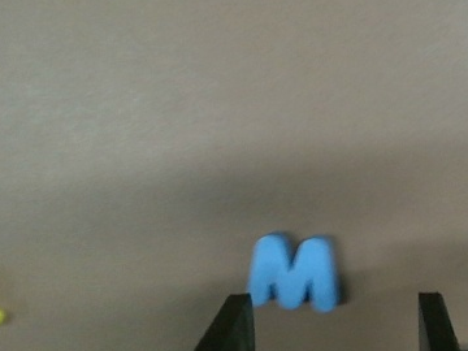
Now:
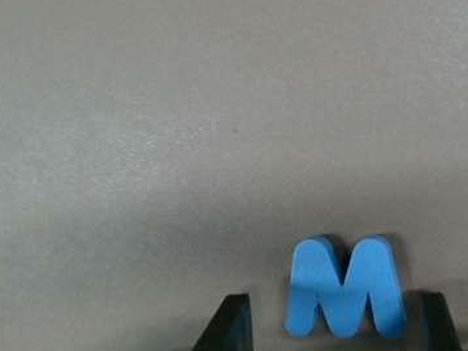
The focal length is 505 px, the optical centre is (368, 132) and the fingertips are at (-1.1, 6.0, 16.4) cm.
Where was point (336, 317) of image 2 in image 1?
[284, 294]
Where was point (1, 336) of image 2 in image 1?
[28, 285]
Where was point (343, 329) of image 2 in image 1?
[289, 303]
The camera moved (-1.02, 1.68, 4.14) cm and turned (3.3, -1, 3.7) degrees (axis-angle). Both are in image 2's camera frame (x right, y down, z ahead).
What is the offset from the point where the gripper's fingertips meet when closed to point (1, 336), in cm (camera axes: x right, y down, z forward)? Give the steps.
Match in image 1: (28, 285)
Lens distortion: small
With the camera's turn undone = (28, 285) rotated by (-3.3, 1, -3.7) degrees = (45, 337)
Disparity in x = 45 - 1 = 44 px
Pixels from centre = 45 - 368 = -323 px
Depth = (focal length * move right - pixels from centre * move ahead) / disparity = (505 * (-1.02) - (-323) * 4.14) / 44 = (-515.1 - (-1337.22)) / 44 = 822.12 / 44 = 18.7 cm
Right of the camera ≈ -13.7 cm
Down from the camera ≈ 7.7 cm
Offset = (right, down, depth) - fingertips = (-13.7, 7.7, 18.7) - (-1.1, 6.0, 16.4) = (-12.6, 1.7, 2.3) cm
Would closing now pinch that exact spot? no
